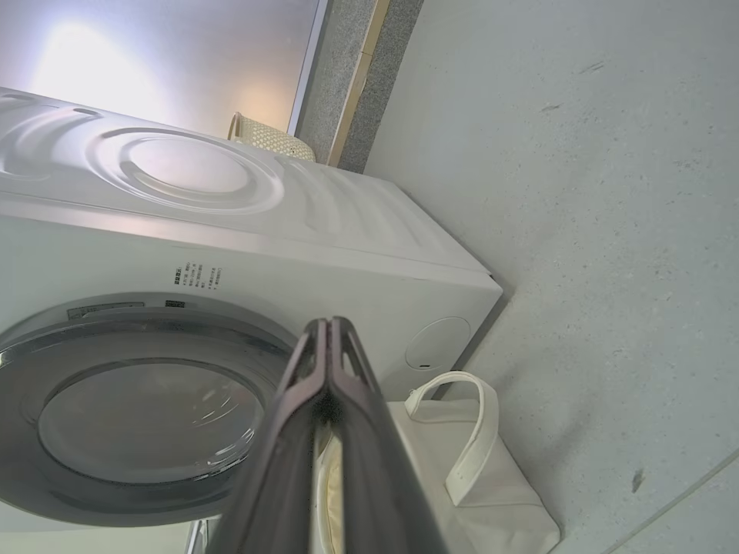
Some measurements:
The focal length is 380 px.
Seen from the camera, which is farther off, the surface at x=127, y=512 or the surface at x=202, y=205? The surface at x=127, y=512
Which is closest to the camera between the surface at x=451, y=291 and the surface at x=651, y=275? The surface at x=651, y=275
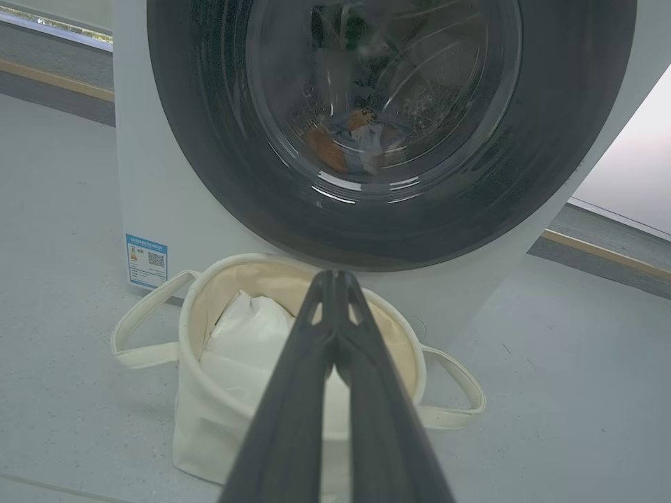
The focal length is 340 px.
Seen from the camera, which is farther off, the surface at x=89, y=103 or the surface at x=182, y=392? The surface at x=89, y=103
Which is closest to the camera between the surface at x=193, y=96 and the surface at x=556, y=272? The surface at x=193, y=96
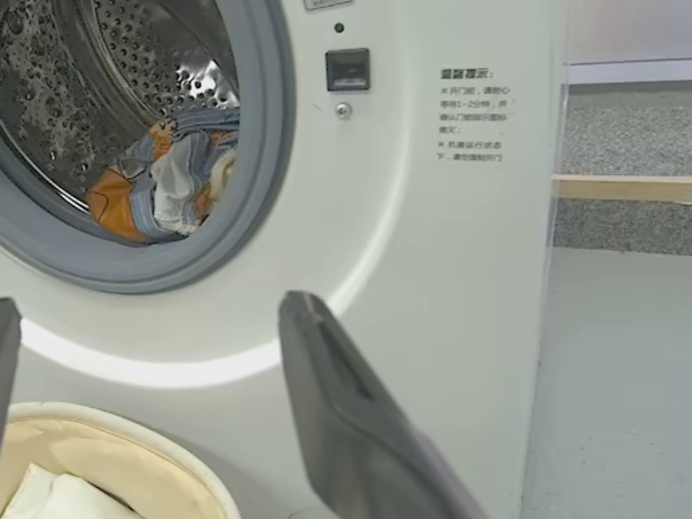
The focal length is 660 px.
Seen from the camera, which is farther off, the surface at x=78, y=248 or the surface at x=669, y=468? The surface at x=669, y=468
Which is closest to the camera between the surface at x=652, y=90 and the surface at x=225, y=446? The surface at x=225, y=446
